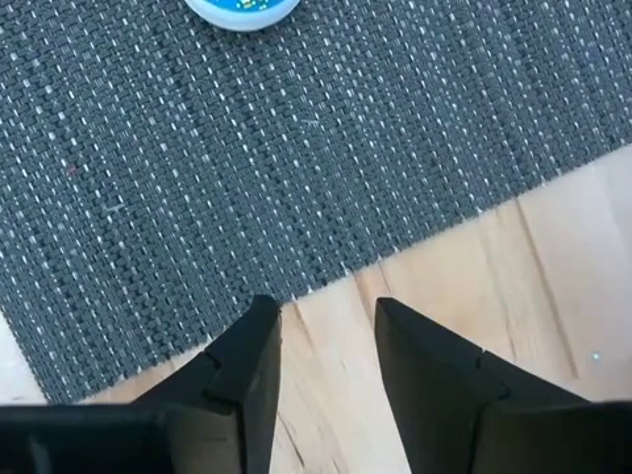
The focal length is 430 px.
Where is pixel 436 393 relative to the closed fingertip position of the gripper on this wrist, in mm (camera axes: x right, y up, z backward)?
(16, -7, 36)

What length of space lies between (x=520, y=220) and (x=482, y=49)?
0.067 meters

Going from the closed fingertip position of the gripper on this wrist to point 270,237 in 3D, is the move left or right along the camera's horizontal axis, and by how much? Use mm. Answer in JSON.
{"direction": "left", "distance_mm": 21}

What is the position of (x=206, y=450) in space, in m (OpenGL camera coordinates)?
(-0.011, -0.022, -0.043)

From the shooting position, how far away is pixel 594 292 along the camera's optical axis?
0.564 ft

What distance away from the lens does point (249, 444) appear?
0.065 m

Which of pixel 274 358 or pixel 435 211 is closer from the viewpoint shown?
pixel 274 358

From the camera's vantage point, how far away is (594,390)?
172mm

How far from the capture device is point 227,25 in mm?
145

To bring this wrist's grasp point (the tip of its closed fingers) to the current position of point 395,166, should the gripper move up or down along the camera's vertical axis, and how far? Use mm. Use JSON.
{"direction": "up", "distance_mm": 46}

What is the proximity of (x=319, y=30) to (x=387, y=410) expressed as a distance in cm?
14.4

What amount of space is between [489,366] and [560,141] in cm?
13.2

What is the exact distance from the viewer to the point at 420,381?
0.080 metres

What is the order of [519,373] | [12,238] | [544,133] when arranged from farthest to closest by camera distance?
[544,133]
[12,238]
[519,373]

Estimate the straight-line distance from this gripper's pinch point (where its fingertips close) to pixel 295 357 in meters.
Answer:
0.057

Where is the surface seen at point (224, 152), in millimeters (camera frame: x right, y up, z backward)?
(-34, 31, -156)

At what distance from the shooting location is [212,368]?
6.8 centimetres

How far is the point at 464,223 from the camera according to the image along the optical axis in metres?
0.166

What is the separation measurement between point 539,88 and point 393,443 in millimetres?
146

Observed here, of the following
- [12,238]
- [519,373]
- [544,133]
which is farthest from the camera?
[544,133]

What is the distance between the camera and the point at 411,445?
0.085 meters

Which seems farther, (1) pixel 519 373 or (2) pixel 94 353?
(2) pixel 94 353

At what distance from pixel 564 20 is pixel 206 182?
15.0 centimetres

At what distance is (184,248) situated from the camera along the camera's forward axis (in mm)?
154

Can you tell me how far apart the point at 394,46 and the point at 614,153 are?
3.76 inches

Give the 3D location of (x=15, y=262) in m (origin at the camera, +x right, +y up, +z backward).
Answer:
(-0.109, -0.009, -0.148)

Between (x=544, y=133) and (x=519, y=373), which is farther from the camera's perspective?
(x=544, y=133)
